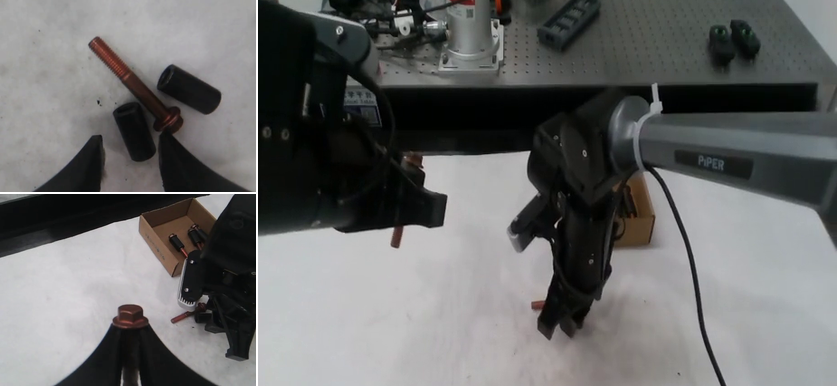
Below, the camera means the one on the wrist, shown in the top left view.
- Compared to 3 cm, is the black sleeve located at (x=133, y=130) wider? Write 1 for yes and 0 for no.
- 0
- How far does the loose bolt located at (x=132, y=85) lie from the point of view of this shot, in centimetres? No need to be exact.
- 11 cm from the camera.
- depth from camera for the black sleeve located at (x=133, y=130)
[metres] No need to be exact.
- The black sleeve located at (x=133, y=130) sits about 0.11 m away.
